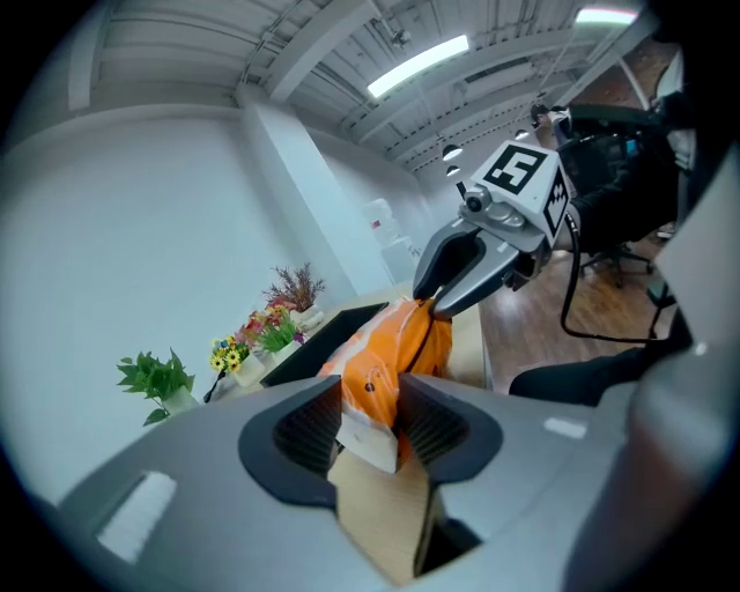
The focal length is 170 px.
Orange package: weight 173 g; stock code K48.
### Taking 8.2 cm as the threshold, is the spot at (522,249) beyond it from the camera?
yes

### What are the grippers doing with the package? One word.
Holding

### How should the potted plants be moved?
Upright, held by the pot

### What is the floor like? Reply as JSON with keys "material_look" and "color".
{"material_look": "wood", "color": "brown"}

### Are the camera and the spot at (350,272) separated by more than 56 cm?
yes

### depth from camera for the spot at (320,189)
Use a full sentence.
The spot at (320,189) has a depth from the camera of 121.7 cm.

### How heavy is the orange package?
173 g

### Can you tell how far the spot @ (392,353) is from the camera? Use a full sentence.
The spot @ (392,353) is at a depth of 11.9 cm.

